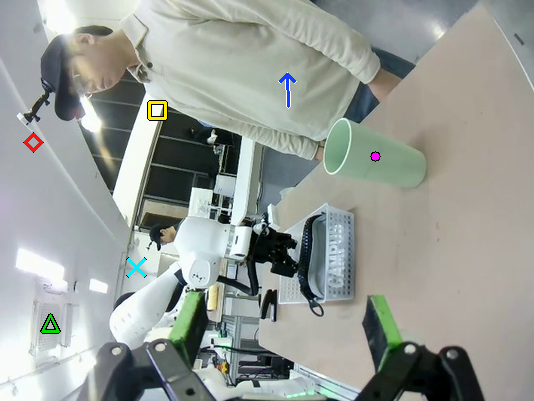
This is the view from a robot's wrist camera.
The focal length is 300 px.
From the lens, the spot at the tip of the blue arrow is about 2 feet away.
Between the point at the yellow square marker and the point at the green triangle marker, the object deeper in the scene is the point at the yellow square marker.
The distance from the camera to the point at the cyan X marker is 17 feet.
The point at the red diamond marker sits 7 feet from the camera.
